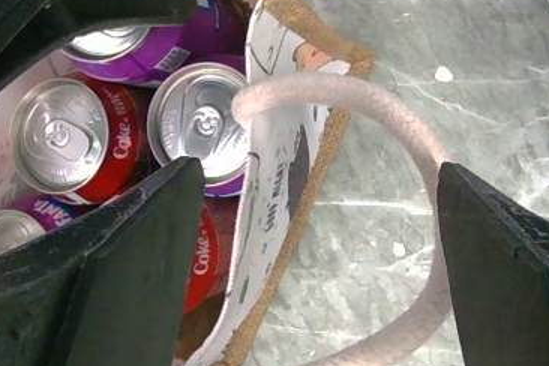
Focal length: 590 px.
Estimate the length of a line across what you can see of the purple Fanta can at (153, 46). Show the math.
True span ≈ 7.0 cm
Edges: (93, 76), (228, 10)
Span in the image = √((228 − 93)² + (76 − 10)²) = 150 px
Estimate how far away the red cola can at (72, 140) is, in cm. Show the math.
True span ≈ 6.3 cm
Edges: (13, 146), (144, 134)
Span in the image = √((144 − 13)² + (146 − 134)²) = 132 px
Depth = focal length × true span ÷ span in the image = 590 × 6.3 ÷ 132 = 28.2 cm
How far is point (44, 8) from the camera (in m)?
0.146
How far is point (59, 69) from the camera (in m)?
0.283
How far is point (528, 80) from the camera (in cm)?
33.8
